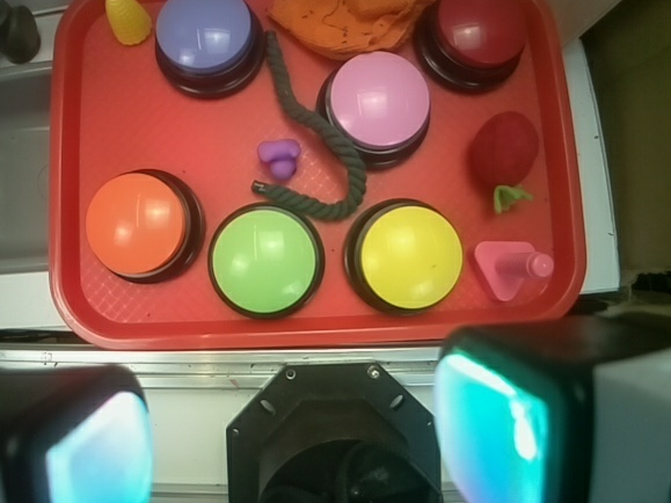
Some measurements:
To fit around the green button at column 265, row 259, the fingers should spread 3.2 inches.
In the comparison between the green button at column 265, row 259 and the red tray at column 85, row 119, the closer to the camera is the green button.
The 3D distance between the red tray at column 85, row 119 and the green button at column 265, row 259 comes to 7.6 inches.
The true width of the red ball at column 503, row 146 is 2.1 inches.
Taking depth into account, the yellow cone at column 125, row 16 and the orange cloth at column 344, row 7 are 6.8 inches apart.
The width across the pink button at column 379, row 100 works out to 2.8 inches.
